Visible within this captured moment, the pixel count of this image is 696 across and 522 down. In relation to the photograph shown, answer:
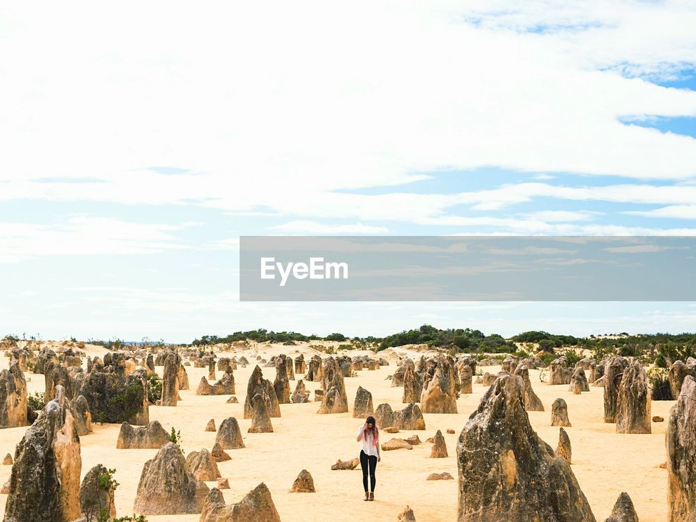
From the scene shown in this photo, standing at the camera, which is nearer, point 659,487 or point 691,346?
point 659,487

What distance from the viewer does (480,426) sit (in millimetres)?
10970

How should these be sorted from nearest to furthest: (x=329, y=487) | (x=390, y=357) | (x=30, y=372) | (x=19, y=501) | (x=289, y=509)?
1. (x=19, y=501)
2. (x=289, y=509)
3. (x=329, y=487)
4. (x=30, y=372)
5. (x=390, y=357)

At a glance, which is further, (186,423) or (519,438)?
(186,423)

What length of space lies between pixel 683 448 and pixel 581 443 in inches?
386

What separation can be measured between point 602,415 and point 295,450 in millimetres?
11178

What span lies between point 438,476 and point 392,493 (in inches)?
58.5

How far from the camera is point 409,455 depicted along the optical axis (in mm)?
19339

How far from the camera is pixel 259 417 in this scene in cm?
2409

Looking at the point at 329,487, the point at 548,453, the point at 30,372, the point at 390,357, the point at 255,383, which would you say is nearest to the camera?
the point at 548,453

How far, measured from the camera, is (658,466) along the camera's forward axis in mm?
17156

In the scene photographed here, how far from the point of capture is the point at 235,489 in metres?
15.2

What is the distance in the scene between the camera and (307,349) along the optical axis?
72065 millimetres

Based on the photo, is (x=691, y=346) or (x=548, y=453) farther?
(x=691, y=346)

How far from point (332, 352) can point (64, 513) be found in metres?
62.7

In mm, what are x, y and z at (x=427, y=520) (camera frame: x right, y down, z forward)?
(1151, 3759, 12511)

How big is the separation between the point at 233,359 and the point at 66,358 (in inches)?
558

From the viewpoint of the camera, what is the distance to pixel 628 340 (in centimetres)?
7404

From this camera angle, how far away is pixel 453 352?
65183 mm

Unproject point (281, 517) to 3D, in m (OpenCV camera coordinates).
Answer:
(-0.96, 3.70, 12.55)

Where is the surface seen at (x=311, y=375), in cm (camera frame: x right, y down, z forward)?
(-188, 600, 4549)

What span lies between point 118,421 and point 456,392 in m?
12.6

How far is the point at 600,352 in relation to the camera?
54.2 meters
